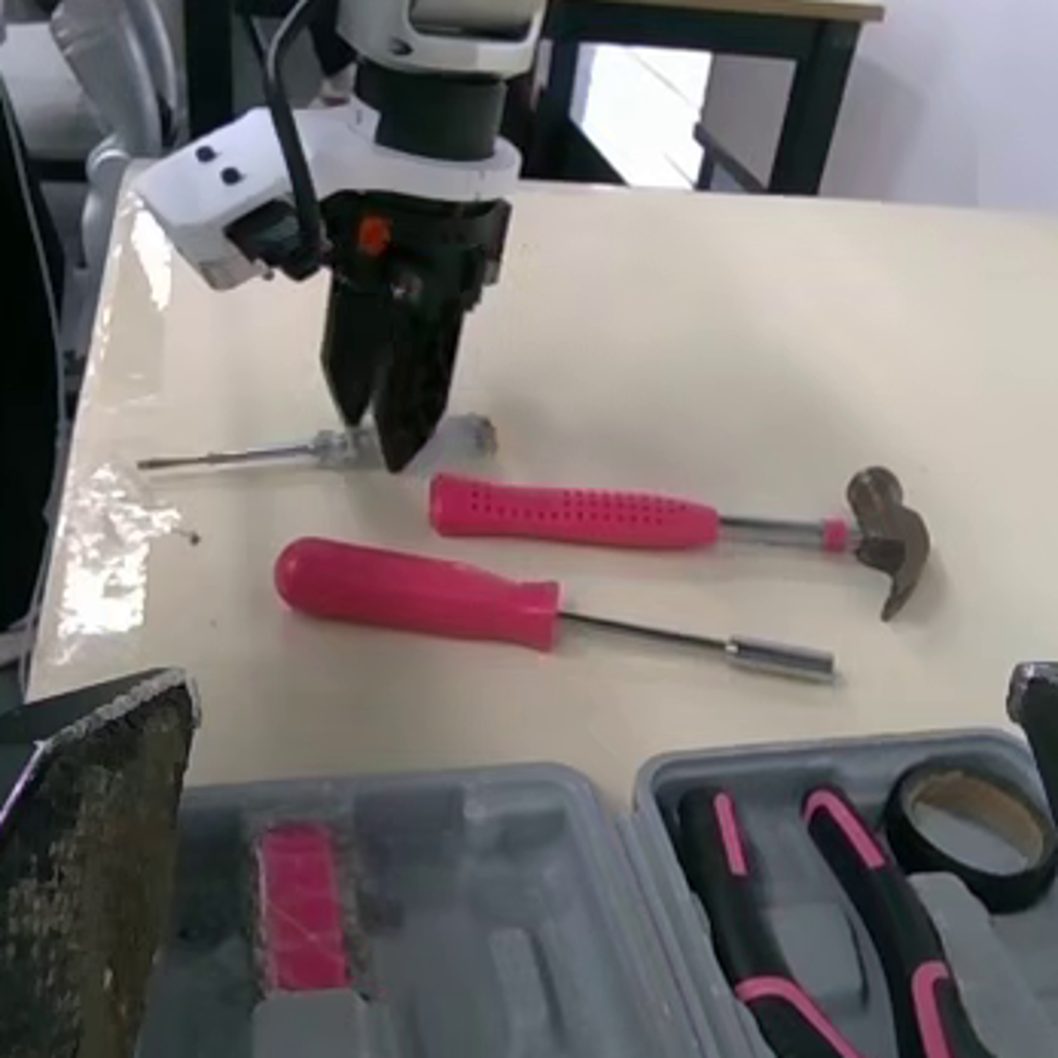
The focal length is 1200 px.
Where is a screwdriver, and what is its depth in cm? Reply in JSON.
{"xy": [330, 580], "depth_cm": 36.4}
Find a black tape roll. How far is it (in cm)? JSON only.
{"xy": [995, 839], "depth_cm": 31.0}
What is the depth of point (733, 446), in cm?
48.1
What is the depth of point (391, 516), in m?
0.42
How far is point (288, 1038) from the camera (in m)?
0.23
